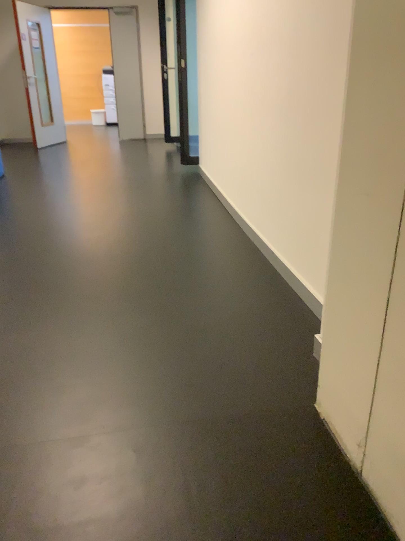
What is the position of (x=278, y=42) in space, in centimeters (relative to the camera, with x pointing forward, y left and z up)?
(213, -37, 106)

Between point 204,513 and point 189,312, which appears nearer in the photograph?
point 204,513

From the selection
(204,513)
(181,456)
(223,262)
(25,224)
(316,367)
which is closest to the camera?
(204,513)

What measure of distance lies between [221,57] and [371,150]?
2.78 meters

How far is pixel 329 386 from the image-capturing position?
50.5 inches

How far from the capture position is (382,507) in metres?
1.02

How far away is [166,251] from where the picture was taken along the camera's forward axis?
2689 millimetres

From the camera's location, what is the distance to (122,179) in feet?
15.1

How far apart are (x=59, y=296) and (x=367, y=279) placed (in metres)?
1.57

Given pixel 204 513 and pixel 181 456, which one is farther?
pixel 181 456

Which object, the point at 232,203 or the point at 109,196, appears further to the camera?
the point at 109,196

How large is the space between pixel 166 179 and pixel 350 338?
3644 mm

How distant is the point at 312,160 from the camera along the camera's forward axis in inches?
72.2

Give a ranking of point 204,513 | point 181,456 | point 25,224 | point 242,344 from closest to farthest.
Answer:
point 204,513 < point 181,456 < point 242,344 < point 25,224

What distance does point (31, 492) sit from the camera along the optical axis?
44.1 inches

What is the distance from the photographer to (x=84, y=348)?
1.73 m

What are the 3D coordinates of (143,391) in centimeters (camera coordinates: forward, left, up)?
(149, 19, -42)

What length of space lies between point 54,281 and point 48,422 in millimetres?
1090

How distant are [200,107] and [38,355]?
10.9 ft

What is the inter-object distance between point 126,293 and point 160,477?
1127mm

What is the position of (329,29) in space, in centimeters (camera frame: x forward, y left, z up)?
(156, -44, 82)

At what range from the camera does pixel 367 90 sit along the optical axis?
96 centimetres

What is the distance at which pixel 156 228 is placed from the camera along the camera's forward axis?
10.2 ft
